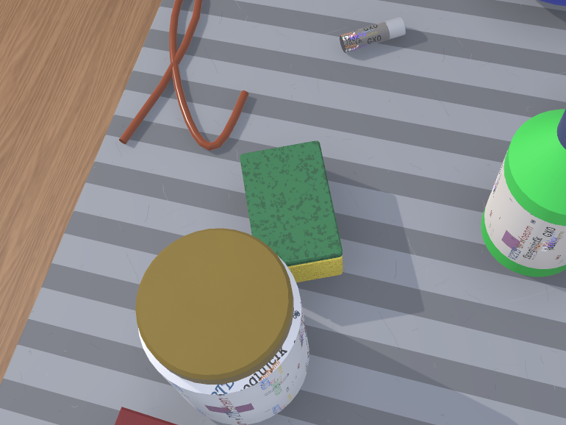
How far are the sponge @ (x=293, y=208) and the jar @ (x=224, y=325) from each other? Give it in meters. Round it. around 0.13m
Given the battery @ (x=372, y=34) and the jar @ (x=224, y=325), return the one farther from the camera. the battery
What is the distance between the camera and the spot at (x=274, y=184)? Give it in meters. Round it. around 0.50m
